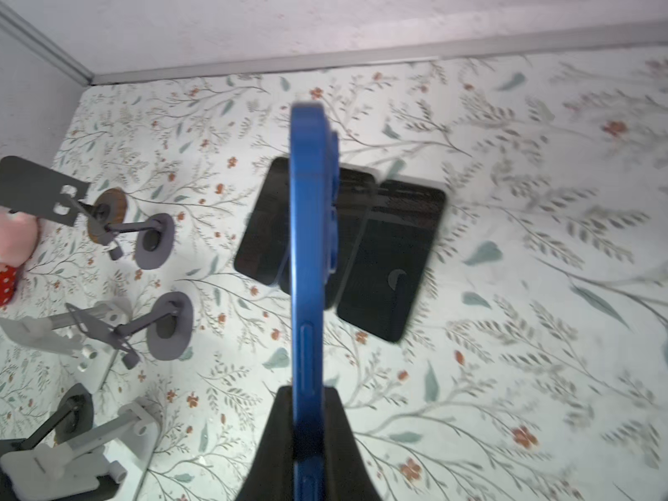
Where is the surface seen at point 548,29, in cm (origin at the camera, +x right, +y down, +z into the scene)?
(22.1, -21.6, 30.6)

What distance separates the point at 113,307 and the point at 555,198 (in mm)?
542

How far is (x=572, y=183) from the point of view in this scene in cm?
25.8

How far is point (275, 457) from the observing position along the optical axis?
0.064 meters

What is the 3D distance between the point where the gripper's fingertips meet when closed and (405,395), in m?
0.194

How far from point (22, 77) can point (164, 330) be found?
0.656 meters

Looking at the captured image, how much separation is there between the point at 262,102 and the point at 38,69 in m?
0.599

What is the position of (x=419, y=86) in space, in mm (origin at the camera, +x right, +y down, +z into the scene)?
(96, -175, 323)

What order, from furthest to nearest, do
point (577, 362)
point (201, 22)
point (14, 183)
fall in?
point (201, 22) → point (14, 183) → point (577, 362)

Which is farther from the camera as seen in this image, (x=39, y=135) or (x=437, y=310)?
(x=39, y=135)

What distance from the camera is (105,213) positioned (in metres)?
0.435

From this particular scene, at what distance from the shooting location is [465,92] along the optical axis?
0.306m

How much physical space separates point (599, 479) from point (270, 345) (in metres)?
0.274

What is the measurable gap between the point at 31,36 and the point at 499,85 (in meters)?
0.871

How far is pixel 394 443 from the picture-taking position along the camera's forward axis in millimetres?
254

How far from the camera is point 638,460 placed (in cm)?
21.1

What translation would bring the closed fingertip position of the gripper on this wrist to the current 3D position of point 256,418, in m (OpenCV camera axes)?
(-0.074, 0.119, 0.201)

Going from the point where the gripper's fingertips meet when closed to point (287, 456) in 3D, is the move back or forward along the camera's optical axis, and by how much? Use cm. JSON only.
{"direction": "back", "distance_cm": 2.9}

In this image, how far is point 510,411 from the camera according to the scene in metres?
0.236

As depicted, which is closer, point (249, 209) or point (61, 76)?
point (249, 209)

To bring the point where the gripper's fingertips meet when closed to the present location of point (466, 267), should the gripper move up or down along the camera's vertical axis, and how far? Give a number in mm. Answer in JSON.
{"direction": "up", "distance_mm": 34}

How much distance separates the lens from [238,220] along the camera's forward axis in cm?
36.1

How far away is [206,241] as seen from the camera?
370 millimetres

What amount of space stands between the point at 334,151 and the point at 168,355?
38.6cm

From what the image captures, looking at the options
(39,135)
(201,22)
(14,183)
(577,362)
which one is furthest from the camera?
(39,135)

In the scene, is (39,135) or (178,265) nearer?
(178,265)

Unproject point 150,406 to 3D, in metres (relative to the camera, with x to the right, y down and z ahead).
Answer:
(-0.235, 0.185, 0.340)
